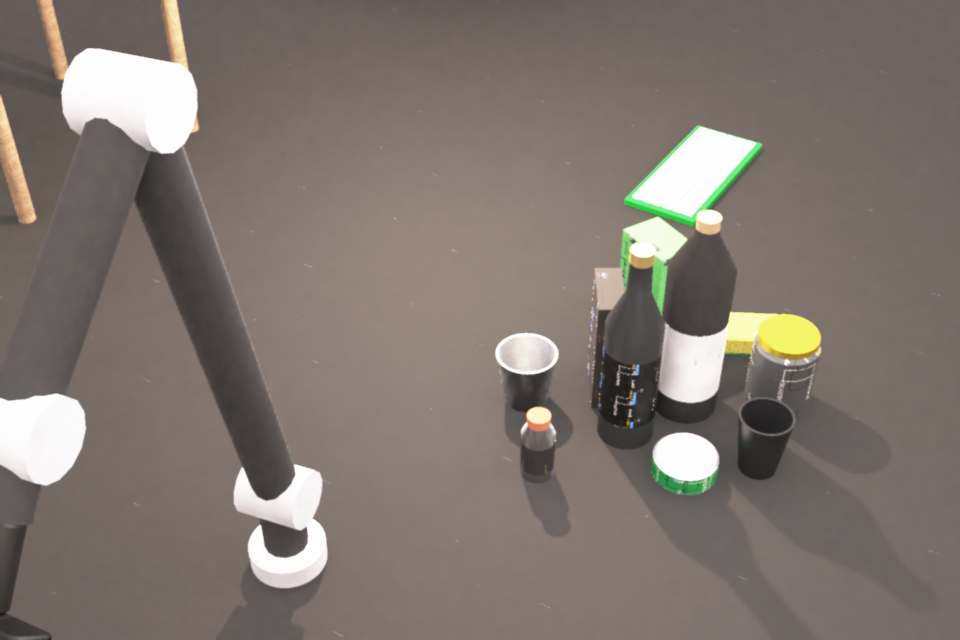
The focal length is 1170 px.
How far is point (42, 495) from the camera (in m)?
1.510
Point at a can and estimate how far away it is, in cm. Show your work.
Location: (685, 464)
Endpoints: (652, 458), (717, 469)
Apparent span = √((717 - 652)² + (469 - 458)²) = 66 px
Physical span ≈ 8.3 cm
Distance from the camera = focal length · physical span / apparent span = 1170 · 8.3 / 66 = 147.1 cm
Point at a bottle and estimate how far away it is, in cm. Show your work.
Location: (695, 323)
Endpoints: (662, 311), (728, 322)
Apparent span = √((728 - 662)² + (322 - 311)²) = 67 px
Physical span ≈ 8.5 cm
Distance from the camera = focal length · physical span / apparent span = 1170 · 8.5 / 67 = 148.4 cm
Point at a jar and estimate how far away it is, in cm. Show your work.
Location: (784, 361)
Endpoints: (775, 398), (794, 316)
Apparent span = √((794 - 775)² + (398 - 316)²) = 84 px
Physical span ≈ 11.4 cm
Distance from the camera = focal length · physical span / apparent span = 1170 · 11.4 / 84 = 158.8 cm
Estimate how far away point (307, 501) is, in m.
1.339
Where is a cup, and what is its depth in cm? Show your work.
Location: (759, 446)
Endpoints: (767, 398), (767, 478)
Apparent span = 478 - 398 = 80 px
Physical span ≈ 10.3 cm
Distance from the camera = focal length · physical span / apparent span = 1170 · 10.3 / 80 = 150.6 cm
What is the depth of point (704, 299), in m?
1.472
